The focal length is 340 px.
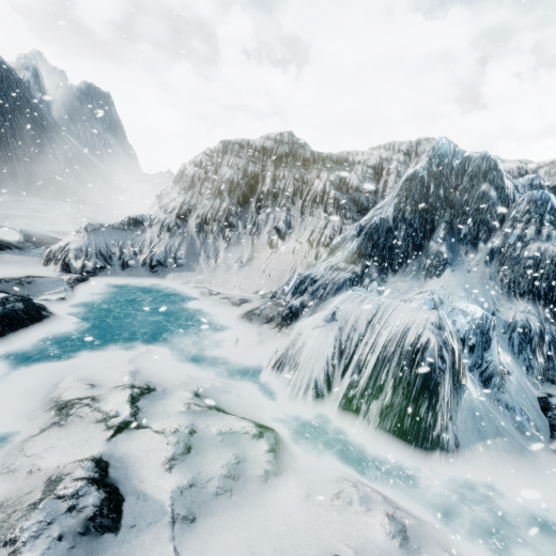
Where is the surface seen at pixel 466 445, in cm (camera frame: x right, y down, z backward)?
(239, 211, -417)

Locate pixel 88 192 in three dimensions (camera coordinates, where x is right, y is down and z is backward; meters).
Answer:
(-15.57, -6.96, -28.94)

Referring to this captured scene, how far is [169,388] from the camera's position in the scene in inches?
181

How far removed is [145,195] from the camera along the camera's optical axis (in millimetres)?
38224

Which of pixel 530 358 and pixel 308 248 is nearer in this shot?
pixel 530 358

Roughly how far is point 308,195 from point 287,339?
25.9 ft

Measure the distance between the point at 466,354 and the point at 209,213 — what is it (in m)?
9.19

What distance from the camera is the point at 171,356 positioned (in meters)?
5.90

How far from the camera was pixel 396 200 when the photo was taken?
9.65 meters

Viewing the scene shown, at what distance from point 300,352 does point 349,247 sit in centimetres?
468

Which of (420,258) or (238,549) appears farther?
(420,258)

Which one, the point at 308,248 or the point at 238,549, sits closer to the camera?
the point at 238,549

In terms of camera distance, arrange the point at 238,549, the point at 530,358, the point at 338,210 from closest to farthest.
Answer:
the point at 238,549
the point at 530,358
the point at 338,210

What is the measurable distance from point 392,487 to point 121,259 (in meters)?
9.11

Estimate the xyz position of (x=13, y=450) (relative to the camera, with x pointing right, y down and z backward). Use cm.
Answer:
(-262, 172, -342)

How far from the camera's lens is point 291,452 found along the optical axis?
385cm

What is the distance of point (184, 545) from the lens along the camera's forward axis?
103 inches

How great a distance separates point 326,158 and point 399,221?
555cm

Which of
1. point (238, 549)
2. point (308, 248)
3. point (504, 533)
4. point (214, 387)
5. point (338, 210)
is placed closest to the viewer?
point (238, 549)

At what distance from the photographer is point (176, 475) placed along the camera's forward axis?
3.16 meters

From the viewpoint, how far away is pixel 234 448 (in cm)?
361

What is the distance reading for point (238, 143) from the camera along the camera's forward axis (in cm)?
1330

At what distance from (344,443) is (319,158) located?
11463mm
